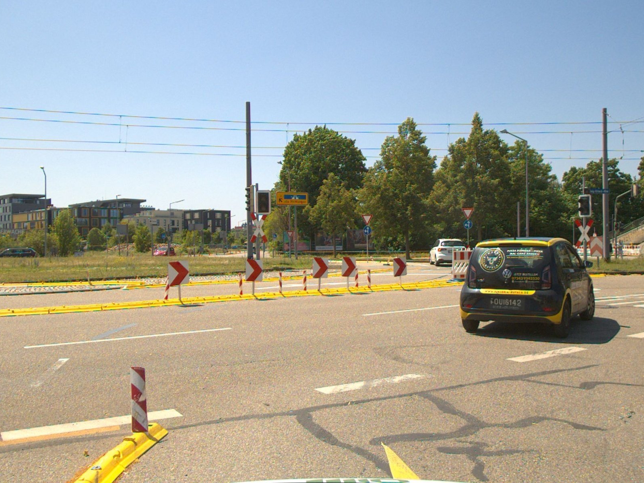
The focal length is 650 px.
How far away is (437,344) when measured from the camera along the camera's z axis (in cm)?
938

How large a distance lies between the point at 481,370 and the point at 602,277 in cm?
1794

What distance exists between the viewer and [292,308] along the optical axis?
13.7m

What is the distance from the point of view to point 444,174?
59253 millimetres

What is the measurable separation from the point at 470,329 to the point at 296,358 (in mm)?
3066

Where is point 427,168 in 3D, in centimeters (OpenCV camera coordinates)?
(1015, -671, 6242)

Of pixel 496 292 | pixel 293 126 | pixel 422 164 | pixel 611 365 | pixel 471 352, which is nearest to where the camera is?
pixel 611 365

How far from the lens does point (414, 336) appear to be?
9969 millimetres

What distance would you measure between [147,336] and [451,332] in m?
4.76

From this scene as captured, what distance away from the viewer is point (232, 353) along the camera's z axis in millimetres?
8772

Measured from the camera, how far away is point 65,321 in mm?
11731

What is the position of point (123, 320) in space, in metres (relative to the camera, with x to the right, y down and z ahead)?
(-3.57, 1.37, 11.71)

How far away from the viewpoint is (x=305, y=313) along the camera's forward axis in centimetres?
1296

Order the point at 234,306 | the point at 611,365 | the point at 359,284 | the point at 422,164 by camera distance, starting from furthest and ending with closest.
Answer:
the point at 422,164 → the point at 359,284 → the point at 234,306 → the point at 611,365

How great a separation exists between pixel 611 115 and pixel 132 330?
1357 inches

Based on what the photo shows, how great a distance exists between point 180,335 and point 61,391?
11.7ft

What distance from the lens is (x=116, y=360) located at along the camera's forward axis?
8148 mm

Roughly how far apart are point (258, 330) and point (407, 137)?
5700 centimetres

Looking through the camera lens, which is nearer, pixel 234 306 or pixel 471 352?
pixel 471 352

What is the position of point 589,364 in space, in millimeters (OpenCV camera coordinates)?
(3295, 1442, 8010)

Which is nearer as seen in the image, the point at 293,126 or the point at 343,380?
the point at 343,380

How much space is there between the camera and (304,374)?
7.36 metres
